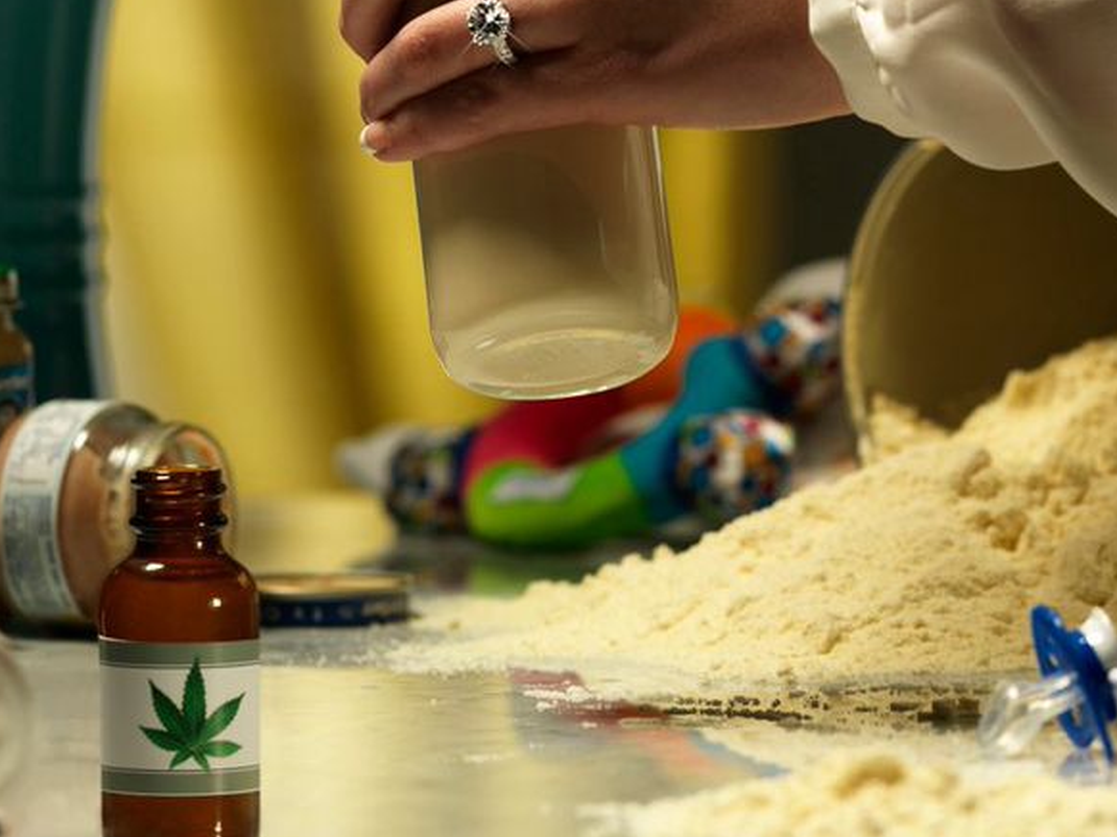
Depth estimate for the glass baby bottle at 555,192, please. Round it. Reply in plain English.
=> Roughly 37 inches from the viewpoint.
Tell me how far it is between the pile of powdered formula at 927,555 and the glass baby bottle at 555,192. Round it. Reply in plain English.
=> They're about 6 inches apart.
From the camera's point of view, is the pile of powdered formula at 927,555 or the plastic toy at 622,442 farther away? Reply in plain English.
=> The plastic toy, by depth.
